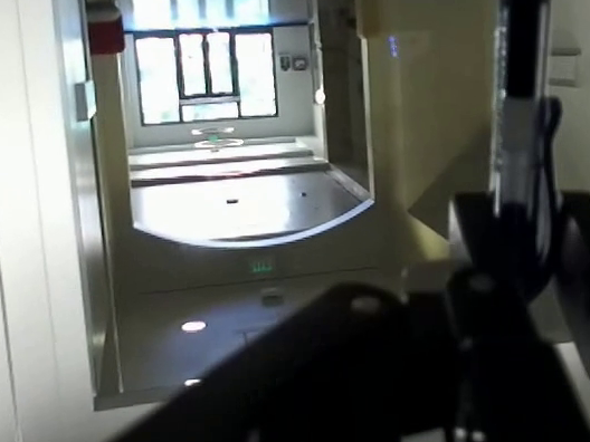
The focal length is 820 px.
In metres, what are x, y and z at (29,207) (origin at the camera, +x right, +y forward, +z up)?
(-0.880, 2.847, 0.052)

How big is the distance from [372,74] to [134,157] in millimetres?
1461

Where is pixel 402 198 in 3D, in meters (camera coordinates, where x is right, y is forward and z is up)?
(0.611, 4.590, 0.130)

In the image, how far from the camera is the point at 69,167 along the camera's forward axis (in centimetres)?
287.3

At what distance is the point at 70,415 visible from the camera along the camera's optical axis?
2964 mm

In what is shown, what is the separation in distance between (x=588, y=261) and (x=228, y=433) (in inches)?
2.79

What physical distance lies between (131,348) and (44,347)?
44.62 inches

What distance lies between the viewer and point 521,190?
0.494ft

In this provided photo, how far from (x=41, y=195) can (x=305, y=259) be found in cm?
208.3

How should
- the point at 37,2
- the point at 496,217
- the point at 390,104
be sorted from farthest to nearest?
the point at 390,104 > the point at 37,2 > the point at 496,217

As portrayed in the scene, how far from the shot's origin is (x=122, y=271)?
4.503m

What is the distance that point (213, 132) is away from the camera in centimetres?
491.4

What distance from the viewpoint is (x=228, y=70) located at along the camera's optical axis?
4.884 meters

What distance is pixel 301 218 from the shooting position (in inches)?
194.20

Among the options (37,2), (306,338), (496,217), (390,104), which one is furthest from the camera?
(390,104)

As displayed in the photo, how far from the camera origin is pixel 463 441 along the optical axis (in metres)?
0.107

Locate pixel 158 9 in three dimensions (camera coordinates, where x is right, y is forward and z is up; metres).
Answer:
(-0.787, 4.766, 1.231)

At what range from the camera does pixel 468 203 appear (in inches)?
6.28

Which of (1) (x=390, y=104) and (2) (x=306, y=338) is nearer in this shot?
(2) (x=306, y=338)

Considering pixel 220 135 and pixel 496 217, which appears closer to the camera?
pixel 496 217

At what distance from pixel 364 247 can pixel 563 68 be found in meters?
1.604

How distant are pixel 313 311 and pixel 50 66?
112.43 inches
